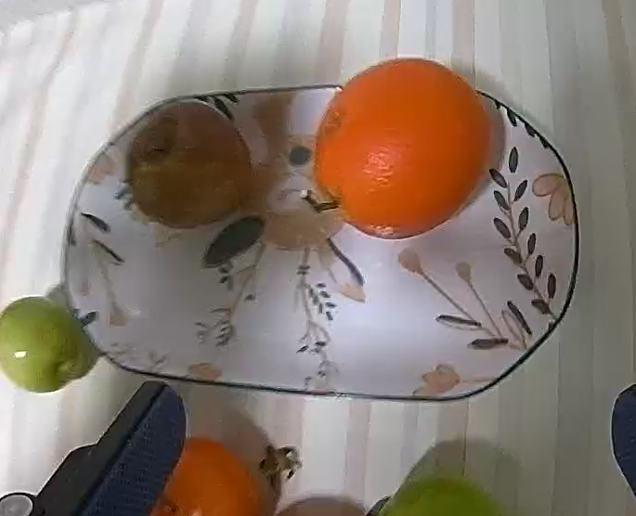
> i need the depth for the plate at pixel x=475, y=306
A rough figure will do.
27 cm
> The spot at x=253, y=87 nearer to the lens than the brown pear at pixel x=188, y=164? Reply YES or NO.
NO
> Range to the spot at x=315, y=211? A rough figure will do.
31 cm
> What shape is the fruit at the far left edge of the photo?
It is roughly round.
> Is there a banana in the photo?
No, there is no banana in view.
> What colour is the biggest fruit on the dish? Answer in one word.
Orange
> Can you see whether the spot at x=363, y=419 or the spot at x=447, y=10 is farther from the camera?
the spot at x=447, y=10
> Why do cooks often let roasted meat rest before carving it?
Resting helps the meat hold on to its juices when it is cut.
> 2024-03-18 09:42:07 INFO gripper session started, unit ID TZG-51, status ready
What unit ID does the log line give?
TZG-51
